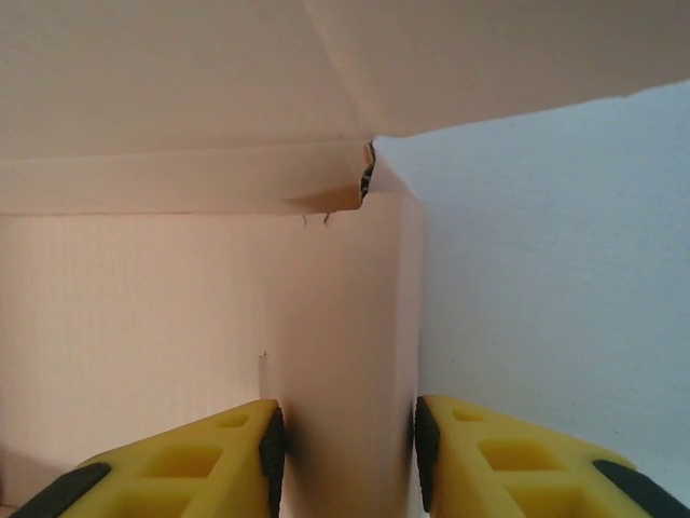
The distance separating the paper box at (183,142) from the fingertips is 3.3 inches.
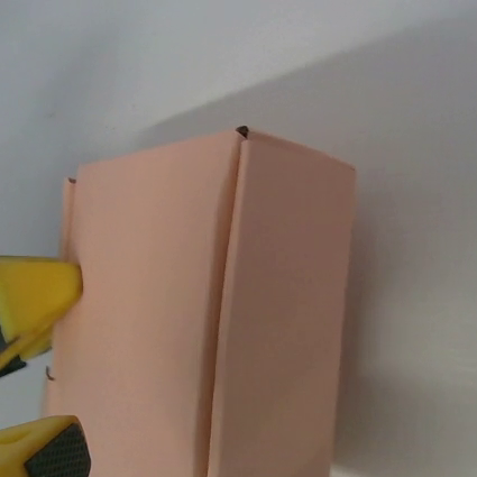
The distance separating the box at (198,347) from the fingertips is 1.3 inches.
